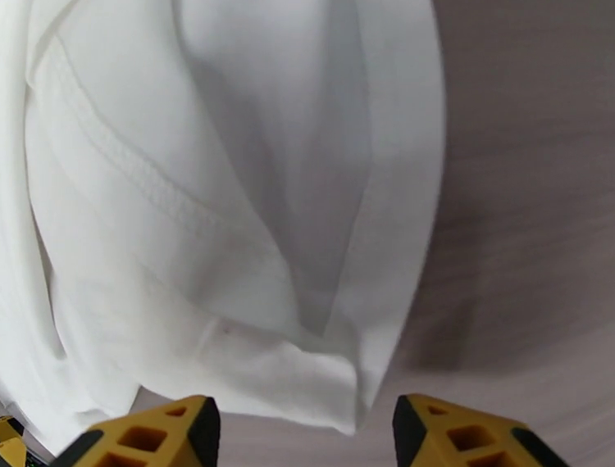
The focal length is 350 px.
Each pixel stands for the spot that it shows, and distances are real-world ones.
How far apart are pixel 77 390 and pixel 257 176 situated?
174mm

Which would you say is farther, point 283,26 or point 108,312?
point 108,312

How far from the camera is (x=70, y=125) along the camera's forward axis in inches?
4.07

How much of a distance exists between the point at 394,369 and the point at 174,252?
0.262 ft

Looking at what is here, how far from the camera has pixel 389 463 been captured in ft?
0.383

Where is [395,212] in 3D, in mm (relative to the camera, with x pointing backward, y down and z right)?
(-88, -6, 23)

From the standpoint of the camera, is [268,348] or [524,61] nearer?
[524,61]

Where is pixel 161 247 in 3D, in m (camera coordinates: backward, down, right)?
(-0.106, 0.004, -0.047)

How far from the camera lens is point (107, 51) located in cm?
9.2

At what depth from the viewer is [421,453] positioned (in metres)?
0.066

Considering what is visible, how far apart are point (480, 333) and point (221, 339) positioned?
85mm

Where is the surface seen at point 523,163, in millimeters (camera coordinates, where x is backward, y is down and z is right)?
(-77, -19, 57)

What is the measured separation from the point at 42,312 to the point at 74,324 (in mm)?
30

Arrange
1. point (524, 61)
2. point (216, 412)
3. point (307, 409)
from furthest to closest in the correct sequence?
1. point (307, 409)
2. point (216, 412)
3. point (524, 61)

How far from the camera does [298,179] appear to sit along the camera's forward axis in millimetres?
91

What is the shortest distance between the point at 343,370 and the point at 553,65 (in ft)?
0.375

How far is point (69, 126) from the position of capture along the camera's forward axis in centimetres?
10.3

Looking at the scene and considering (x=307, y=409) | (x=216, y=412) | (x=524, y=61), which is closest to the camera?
(x=524, y=61)

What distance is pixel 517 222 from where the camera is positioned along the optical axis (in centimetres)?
8.1

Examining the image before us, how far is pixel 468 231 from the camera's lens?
86 millimetres

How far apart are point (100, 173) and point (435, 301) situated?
0.388 ft

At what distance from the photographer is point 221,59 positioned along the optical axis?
8.6 centimetres
